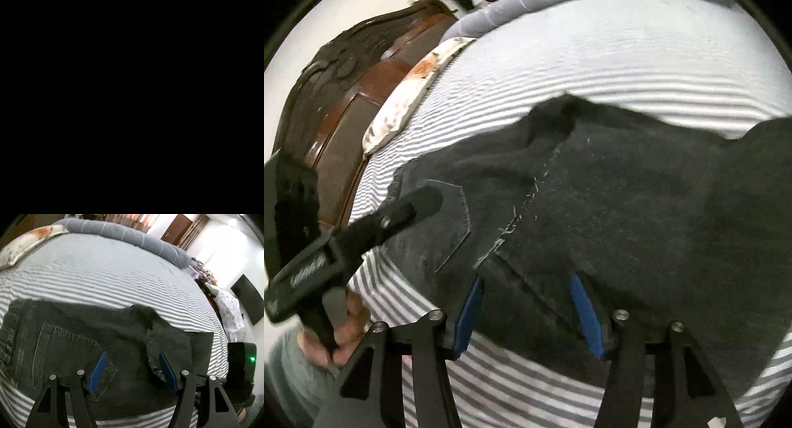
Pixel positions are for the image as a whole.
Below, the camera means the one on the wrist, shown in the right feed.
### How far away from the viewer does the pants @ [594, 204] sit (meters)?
0.143 m

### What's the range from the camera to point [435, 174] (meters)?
0.267 m

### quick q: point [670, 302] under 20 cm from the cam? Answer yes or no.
Yes

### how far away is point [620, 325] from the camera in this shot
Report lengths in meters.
0.068 m

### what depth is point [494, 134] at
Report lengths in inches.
8.9 in

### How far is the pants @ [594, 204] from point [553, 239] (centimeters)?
4.0 cm

